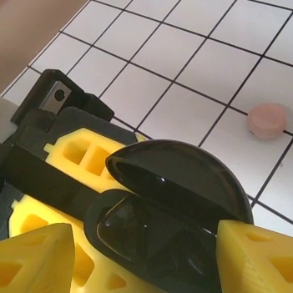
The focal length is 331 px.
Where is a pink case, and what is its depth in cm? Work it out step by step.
Location: (267, 119)
Edges: (246, 121), (287, 121)
Size in pixels = 287 - 246 = 41 px
Physical size ≈ 5.1 cm
Distance = focal length × physical size / size in pixels = 331 × 5.1 / 41 = 41.2 cm
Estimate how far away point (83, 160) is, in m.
0.127
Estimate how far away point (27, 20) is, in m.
0.705
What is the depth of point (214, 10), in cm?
58.0
